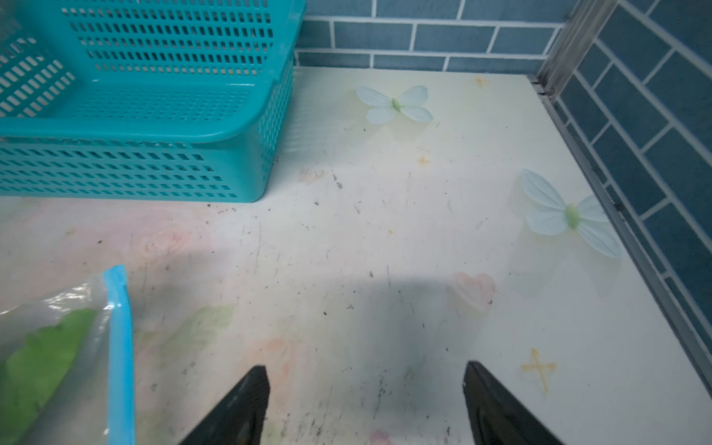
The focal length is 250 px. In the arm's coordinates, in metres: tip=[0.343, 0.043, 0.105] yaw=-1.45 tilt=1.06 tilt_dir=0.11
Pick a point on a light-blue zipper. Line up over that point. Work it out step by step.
Light-blue zipper: pixel (119, 346)
Going straight down, the gripper lands at: (358, 393)
Error right in the picture: about -0.170 m
Error up in the picture: about 0.028 m
Picture right, in the arm's axes = (cos(yaw), sin(yaw)) = (cos(-1.45), sin(-1.45)) = (0.121, -0.993)
Picture up, in the arm's axes = (-sin(yaw), cos(yaw)) = (0.993, 0.121)
Move = error right * picture right + error up * picture up = -0.170 * (0.121, -0.993) + 0.028 * (0.993, 0.121) = (0.007, 0.172) m
Target = tip + move = (0.343, 0.043) + (0.007, 0.172) = (0.350, 0.215) m
Length of the move = sqrt(0.007^2 + 0.172^2) = 0.172 m
Already lined up (within 0.02 m)? 0.172 >= 0.02, so no
